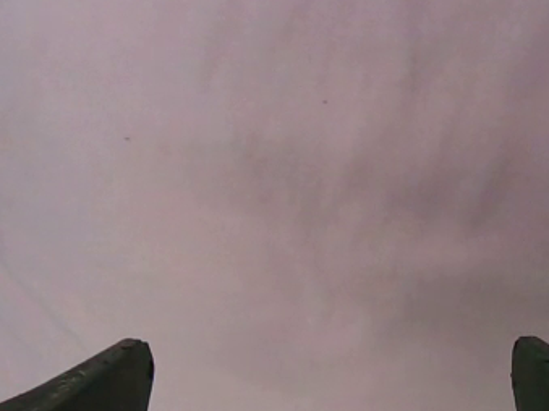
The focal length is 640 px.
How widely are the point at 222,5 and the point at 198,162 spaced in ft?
0.176

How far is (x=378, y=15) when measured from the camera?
7.16 inches

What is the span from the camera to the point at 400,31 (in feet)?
0.588

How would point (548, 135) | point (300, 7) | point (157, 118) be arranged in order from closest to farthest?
point (548, 135), point (300, 7), point (157, 118)

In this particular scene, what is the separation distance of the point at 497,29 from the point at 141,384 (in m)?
0.125

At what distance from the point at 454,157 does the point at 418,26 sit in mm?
37

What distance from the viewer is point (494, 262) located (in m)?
0.180

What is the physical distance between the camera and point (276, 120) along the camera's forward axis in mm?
210

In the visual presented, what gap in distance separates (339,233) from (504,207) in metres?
0.055

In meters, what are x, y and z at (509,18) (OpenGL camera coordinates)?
(0.060, 0.048, -0.162)

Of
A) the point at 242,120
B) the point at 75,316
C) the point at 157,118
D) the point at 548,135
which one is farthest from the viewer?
the point at 75,316

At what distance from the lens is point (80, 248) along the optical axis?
0.281 metres

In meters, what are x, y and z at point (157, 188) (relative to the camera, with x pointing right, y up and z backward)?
(-0.043, 0.006, -0.246)

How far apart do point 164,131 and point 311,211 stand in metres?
0.064

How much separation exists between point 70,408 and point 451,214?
0.119 metres

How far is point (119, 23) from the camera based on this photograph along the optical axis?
235mm

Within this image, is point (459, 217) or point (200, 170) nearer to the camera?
point (459, 217)

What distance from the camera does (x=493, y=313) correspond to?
184 millimetres

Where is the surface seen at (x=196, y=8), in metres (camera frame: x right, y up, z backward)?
(-0.024, 0.062, -0.215)

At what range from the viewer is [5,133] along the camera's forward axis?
286 millimetres

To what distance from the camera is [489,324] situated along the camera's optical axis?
0.185m

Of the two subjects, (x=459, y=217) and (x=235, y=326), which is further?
(x=235, y=326)
